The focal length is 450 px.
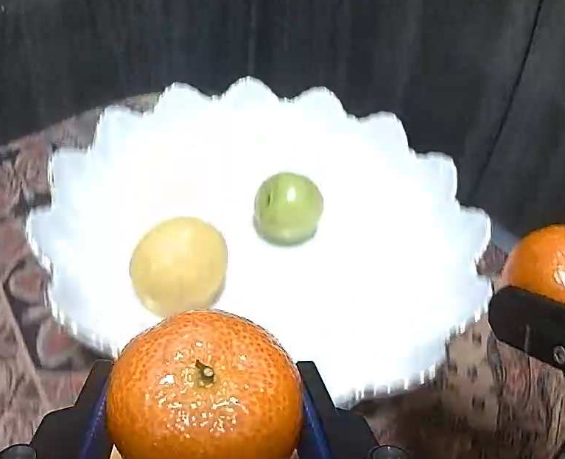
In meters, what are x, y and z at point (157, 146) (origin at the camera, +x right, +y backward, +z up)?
(-0.095, -0.338, 0.065)

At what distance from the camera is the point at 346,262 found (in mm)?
320

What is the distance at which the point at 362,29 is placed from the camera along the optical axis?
491 mm

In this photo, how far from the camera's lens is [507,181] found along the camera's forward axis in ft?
1.438

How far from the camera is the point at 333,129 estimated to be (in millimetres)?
369

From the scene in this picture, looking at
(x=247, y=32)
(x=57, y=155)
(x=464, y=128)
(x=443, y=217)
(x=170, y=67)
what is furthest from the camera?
(x=247, y=32)

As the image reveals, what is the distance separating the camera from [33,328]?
0.249 meters

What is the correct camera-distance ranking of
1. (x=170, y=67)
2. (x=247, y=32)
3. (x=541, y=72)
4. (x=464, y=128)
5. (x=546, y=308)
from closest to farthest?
(x=546, y=308) < (x=541, y=72) < (x=464, y=128) < (x=170, y=67) < (x=247, y=32)

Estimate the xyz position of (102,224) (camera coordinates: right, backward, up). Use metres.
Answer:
(-0.119, -0.284, 0.004)

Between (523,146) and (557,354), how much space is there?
36.3 centimetres

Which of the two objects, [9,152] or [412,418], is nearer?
[412,418]

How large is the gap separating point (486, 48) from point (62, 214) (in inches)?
15.76

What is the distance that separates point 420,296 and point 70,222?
227 millimetres

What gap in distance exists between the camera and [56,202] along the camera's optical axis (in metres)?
0.254

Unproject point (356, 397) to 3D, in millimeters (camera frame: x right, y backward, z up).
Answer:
(34, -188, -73)

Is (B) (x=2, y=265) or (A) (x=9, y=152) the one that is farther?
(A) (x=9, y=152)

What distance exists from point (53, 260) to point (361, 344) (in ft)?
0.611

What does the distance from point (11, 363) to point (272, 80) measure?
0.543m

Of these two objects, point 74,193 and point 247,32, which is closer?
point 74,193

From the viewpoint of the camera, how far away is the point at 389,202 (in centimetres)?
34.0

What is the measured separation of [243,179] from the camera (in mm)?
366

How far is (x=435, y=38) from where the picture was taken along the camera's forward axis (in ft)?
1.399

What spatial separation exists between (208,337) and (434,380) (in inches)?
8.44
